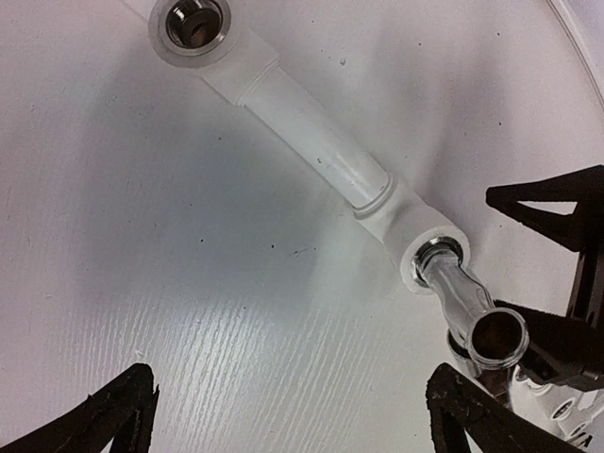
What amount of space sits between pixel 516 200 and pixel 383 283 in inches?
3.86

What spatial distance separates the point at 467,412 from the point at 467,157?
0.196 meters

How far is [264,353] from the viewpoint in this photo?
17.5 cm

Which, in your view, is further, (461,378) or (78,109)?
(78,109)

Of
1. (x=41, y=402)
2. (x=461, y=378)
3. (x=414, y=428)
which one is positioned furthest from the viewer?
(x=414, y=428)

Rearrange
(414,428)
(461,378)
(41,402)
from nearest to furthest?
(461,378)
(41,402)
(414,428)

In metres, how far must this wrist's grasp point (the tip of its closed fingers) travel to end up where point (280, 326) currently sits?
0.084

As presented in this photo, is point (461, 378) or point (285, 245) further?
point (285, 245)

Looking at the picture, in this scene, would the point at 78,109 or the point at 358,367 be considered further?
the point at 358,367

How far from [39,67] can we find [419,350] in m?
0.308

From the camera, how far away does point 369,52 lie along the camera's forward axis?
18.6cm

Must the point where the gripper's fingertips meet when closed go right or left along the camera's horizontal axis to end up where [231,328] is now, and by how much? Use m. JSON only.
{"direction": "left", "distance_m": 0.035}

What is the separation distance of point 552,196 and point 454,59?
0.134 meters

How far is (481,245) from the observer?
22.4 cm

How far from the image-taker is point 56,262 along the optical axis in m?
0.138

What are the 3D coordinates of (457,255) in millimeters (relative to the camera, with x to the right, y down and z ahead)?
(76, 16, 137)

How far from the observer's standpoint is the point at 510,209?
16.8cm

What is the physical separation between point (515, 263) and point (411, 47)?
204mm

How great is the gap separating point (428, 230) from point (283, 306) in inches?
3.52

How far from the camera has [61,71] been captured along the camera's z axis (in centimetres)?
13.1

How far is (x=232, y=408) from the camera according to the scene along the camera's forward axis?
170 millimetres

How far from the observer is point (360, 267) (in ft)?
0.623

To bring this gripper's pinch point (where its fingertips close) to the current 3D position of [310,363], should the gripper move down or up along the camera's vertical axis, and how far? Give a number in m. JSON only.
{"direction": "down", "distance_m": 0.036}

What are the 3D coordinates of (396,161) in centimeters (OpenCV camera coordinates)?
(6.5, -3.7, 19.4)

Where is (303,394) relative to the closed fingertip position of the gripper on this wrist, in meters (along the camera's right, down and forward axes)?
(0.006, 0.059, 0.090)

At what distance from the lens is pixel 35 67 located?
0.126 m

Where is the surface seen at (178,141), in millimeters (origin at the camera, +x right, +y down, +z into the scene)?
(-59, -41, 155)
